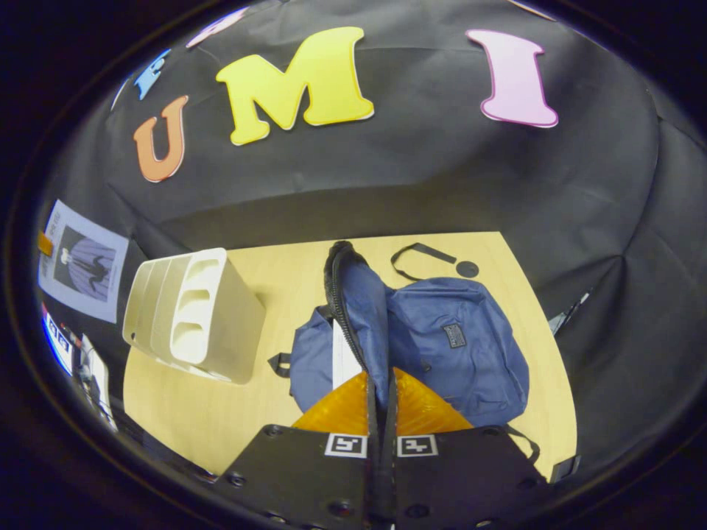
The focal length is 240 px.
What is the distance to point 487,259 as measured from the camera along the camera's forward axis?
21.89 inches

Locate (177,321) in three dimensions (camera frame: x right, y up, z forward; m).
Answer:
(-0.314, -0.100, 0.332)

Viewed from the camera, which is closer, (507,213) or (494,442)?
(494,442)

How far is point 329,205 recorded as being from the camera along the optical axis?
596 millimetres

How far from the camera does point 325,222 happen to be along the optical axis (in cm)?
65.3

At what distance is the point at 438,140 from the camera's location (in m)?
0.43

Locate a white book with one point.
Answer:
(340,353)

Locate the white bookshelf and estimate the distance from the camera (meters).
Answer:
(197,316), 0.340 meters

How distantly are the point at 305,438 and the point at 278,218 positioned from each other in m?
0.66

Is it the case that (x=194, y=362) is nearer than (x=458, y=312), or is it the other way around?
(x=194, y=362)

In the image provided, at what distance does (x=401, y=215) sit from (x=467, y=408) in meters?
0.52

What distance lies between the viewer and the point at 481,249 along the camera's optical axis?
58.6cm

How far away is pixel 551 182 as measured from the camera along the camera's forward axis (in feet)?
1.39

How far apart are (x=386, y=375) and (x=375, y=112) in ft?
1.71

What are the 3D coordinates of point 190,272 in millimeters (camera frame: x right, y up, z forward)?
(-316, -7, 390)

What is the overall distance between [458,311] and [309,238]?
48.7 centimetres

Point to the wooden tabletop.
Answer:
[208, 412]

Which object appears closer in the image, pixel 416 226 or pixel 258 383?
pixel 258 383

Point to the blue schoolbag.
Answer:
[458, 346]

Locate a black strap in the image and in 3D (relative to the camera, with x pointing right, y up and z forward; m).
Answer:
[440,255], at (0.221, 0.031, 0.590)

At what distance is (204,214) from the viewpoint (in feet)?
2.14

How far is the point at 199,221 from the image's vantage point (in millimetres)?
670
